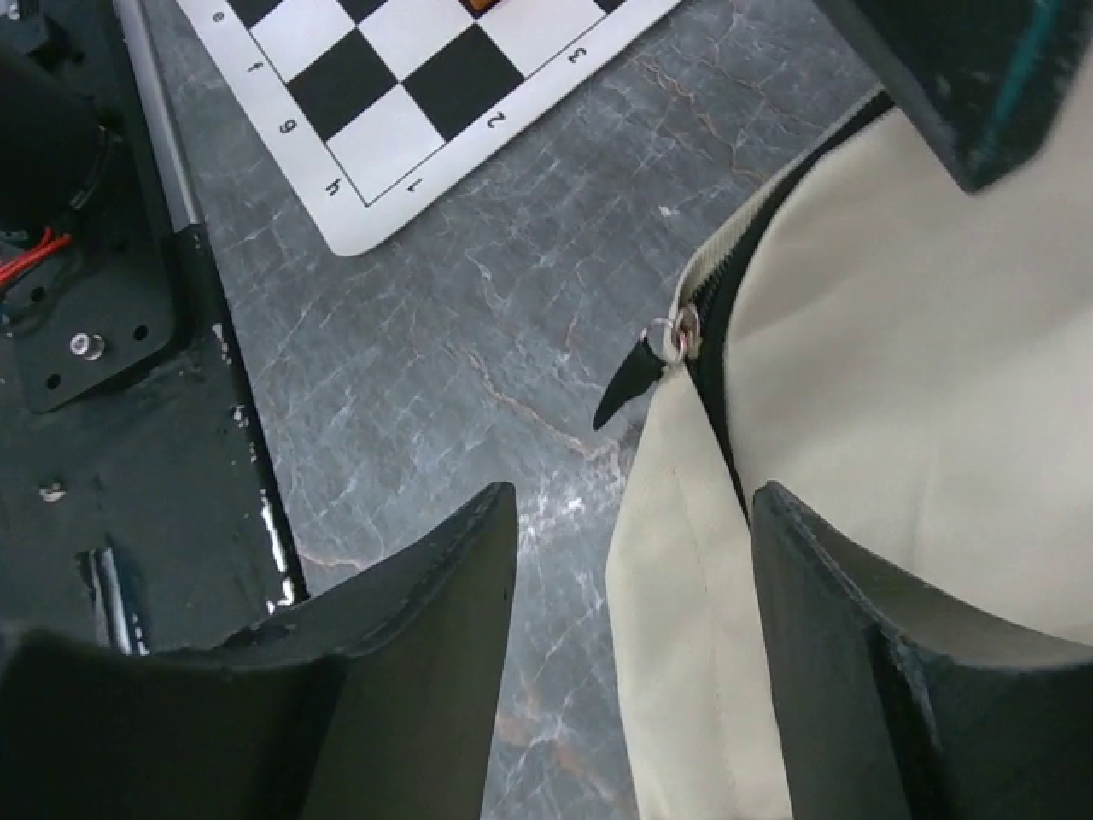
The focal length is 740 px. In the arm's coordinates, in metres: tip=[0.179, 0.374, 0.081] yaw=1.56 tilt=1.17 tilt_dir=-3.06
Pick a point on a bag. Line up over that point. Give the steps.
Bag: pixel (1035, 368)
Where the gripper would land: (677, 525)
Offset right in the image ≈ 0.089 m
Offset up in the image ≈ 0.033 m
Image right, in the arm's axes = (cos(yaw), sin(yaw)) = (cos(1.56), sin(1.56)) = (0.011, 1.000)
Image up, in the arm's axes = (-sin(yaw), cos(yaw)) = (-1.000, 0.011)
Move = offset right × image right + offset up × image up = 0.089 × (0.011, 1.000) + 0.033 × (-1.000, 0.011) = (-0.032, 0.089) m
Target = tip + move = (0.179, 0.374) + (-0.032, 0.089) = (0.147, 0.463) m
Distance to move = √((-0.032)² + 0.089²) = 0.095 m
Lined up already (within 0.02 m)? 0.095 ≥ 0.02, so no
